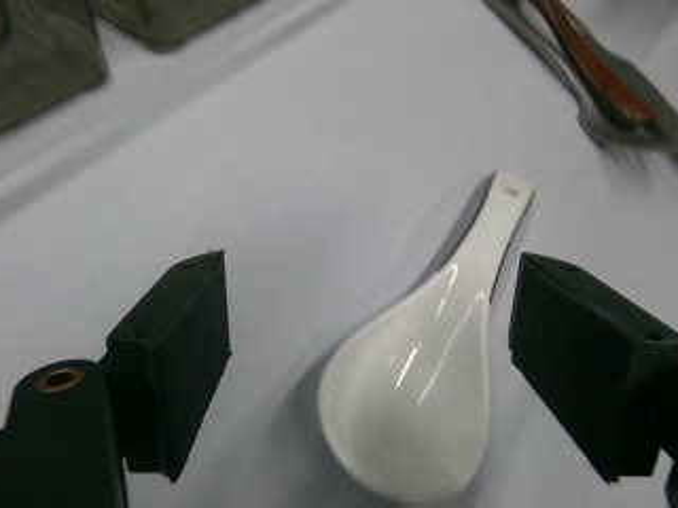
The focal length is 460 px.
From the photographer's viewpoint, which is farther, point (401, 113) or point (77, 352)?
point (401, 113)

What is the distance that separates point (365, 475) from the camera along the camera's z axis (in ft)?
0.373

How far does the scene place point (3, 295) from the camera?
13.4 cm

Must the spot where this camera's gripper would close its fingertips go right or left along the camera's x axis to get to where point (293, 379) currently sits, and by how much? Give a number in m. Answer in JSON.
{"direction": "left", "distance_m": 0.021}

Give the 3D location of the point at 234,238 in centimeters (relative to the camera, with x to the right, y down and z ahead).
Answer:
(-3.6, -0.5, 15.6)

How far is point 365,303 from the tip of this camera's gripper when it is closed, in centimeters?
3.6

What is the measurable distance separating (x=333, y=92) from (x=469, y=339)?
128mm

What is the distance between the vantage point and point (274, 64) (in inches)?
8.38

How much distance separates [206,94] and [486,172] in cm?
12.3

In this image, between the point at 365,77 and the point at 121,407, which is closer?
the point at 121,407

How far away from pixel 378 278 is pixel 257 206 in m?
0.051

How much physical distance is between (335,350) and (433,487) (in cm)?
4.5

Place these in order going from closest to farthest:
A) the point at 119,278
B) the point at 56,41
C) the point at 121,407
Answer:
the point at 121,407, the point at 119,278, the point at 56,41

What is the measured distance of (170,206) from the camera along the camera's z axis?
0.525ft

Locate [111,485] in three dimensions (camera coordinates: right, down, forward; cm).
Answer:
(-2.3, 2.4, 4.7)

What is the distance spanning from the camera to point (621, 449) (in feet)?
0.229

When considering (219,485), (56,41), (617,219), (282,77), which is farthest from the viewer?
(282,77)

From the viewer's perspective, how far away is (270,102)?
19.8 cm

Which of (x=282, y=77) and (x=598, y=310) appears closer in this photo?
(x=598, y=310)

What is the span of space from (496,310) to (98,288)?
0.127 m

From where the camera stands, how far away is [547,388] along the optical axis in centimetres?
8.6

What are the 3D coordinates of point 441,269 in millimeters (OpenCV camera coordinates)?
(33, 5, 150)

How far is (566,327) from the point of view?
0.263ft

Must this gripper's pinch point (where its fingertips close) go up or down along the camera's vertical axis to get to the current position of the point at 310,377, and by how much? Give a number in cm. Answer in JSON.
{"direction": "down", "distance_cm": 2.8}

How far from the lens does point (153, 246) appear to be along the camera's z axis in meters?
0.150

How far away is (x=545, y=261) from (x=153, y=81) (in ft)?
0.579

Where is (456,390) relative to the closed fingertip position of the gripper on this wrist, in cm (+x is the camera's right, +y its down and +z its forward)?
(2.5, 3.1, 1.5)
